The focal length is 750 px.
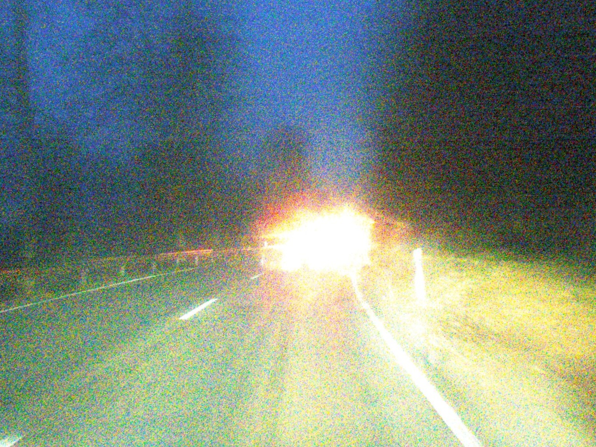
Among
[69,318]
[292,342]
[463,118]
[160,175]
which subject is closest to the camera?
[292,342]

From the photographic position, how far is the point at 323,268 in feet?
102

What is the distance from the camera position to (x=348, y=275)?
102ft

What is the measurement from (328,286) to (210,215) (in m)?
30.1

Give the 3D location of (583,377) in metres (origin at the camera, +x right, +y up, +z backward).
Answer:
(2.71, -1.39, -7.13)

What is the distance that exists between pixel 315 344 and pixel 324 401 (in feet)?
11.9

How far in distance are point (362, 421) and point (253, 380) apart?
6.31 ft

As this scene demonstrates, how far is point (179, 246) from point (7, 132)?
73.2ft

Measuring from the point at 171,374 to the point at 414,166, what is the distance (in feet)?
135

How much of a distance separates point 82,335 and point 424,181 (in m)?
37.5

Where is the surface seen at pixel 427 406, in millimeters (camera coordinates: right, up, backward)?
(1190, -1601, -6911)

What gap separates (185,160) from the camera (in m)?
46.7

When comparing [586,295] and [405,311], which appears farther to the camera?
[405,311]

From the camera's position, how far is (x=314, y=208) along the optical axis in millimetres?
31333

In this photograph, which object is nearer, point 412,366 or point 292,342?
point 412,366

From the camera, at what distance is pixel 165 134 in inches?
1827

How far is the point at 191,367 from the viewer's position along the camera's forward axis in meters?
8.65

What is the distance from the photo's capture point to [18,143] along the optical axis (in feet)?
82.2

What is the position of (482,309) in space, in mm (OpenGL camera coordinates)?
(3006, -1336, -12265)

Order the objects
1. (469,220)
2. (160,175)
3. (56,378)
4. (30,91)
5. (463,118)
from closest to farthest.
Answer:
1. (56,378)
2. (30,91)
3. (463,118)
4. (469,220)
5. (160,175)

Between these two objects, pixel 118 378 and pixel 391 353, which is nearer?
pixel 118 378

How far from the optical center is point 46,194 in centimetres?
2526

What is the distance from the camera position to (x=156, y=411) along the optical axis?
21.6ft
